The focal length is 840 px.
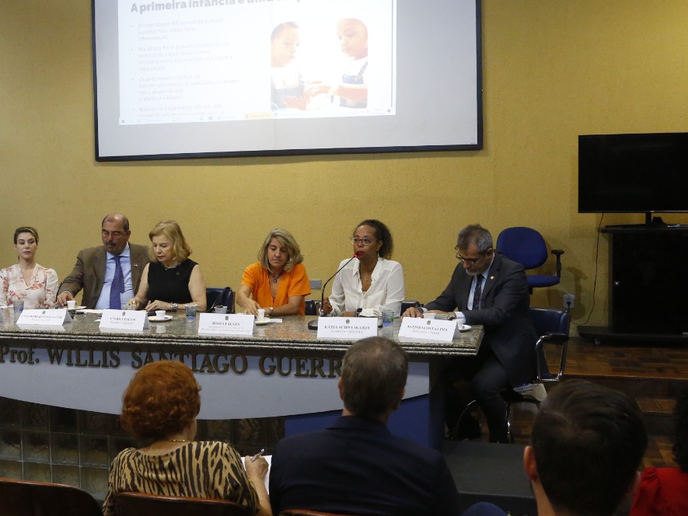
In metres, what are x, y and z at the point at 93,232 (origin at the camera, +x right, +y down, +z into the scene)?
(-2.21, -0.22, 7.28)

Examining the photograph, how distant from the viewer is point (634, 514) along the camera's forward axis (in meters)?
1.76

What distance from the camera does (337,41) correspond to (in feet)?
21.5

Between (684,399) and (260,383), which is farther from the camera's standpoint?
(260,383)

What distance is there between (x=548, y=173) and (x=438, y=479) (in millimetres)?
4958

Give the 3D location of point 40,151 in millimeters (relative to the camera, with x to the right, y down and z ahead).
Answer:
(-2720, -957, 7332)

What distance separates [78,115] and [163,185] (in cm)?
101

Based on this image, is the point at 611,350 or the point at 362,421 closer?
the point at 362,421

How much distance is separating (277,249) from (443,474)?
2.61 metres

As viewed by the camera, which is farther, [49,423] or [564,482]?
[49,423]

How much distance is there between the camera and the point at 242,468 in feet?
6.21

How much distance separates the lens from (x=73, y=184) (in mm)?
7273

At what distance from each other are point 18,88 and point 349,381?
252 inches

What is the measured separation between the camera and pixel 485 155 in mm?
6500

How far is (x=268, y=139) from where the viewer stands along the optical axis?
678 cm

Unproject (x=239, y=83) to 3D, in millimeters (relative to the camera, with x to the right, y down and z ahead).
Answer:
(-841, -1404, 6733)

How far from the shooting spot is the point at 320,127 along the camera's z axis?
21.9 ft

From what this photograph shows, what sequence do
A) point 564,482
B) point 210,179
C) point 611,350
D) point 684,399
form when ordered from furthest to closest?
point 210,179 > point 611,350 > point 684,399 > point 564,482

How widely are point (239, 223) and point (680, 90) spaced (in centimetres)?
345

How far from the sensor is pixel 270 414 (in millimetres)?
3273

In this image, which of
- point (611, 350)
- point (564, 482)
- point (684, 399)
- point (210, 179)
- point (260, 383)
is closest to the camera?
point (564, 482)

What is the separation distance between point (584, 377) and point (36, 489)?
373 cm

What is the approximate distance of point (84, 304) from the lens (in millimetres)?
4847
